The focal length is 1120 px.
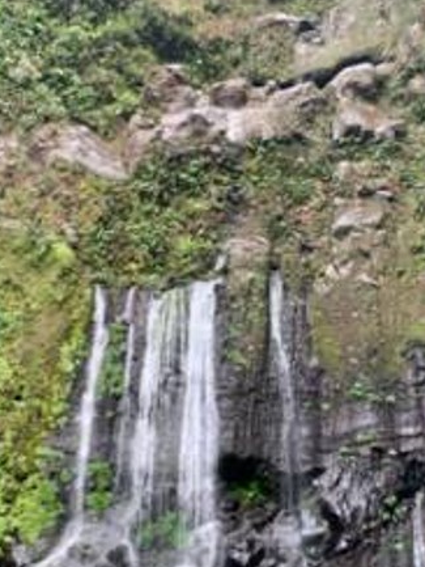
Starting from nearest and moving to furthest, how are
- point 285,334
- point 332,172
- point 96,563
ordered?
1. point 96,563
2. point 285,334
3. point 332,172

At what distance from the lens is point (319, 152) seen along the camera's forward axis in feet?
76.3

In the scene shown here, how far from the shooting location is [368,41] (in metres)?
25.7

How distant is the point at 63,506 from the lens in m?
16.6

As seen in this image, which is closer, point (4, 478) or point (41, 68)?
point (4, 478)

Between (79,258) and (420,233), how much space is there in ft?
20.5

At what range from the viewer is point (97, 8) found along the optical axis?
2646cm

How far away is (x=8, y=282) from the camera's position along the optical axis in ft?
64.7

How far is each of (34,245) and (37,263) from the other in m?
0.48

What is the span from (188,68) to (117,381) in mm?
10180

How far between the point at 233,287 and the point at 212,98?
6756mm

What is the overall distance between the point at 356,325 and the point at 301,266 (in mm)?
1999

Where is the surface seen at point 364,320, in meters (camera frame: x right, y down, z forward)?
(2.59, 0.63, 19.16)

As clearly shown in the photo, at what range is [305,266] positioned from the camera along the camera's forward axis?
20.6 meters

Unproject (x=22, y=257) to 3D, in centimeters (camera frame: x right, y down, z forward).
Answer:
(-342, -47, 2021)

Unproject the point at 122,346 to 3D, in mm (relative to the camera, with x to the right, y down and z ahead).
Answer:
(-1518, 1057, 18802)

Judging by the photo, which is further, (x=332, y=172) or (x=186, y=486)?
(x=332, y=172)

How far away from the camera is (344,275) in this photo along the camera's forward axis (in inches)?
794

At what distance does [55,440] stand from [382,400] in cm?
515

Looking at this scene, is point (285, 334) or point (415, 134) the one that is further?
point (415, 134)

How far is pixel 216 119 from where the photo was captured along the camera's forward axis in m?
24.1

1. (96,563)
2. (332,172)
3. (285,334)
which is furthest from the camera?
(332,172)

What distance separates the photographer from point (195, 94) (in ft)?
82.6
